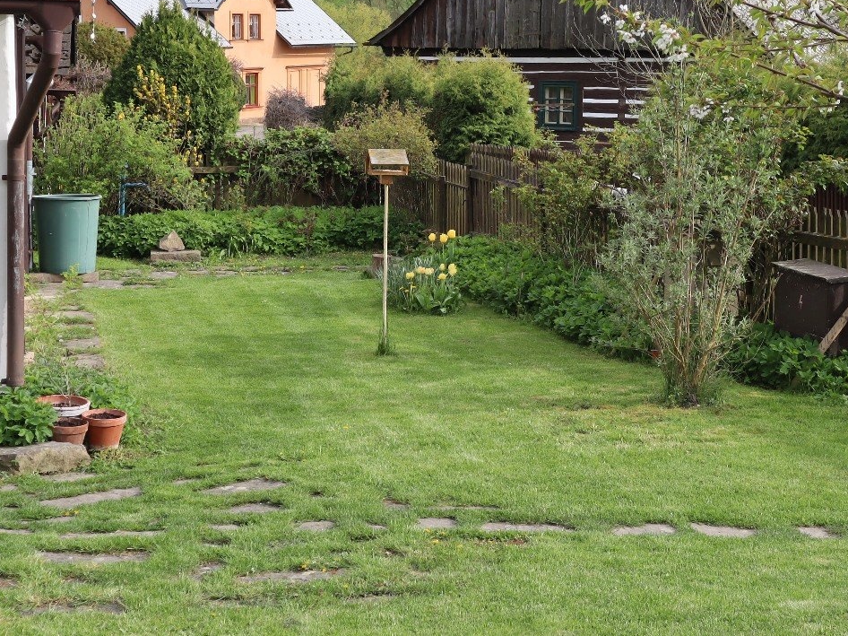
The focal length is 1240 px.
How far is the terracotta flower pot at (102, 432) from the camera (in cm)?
799.2
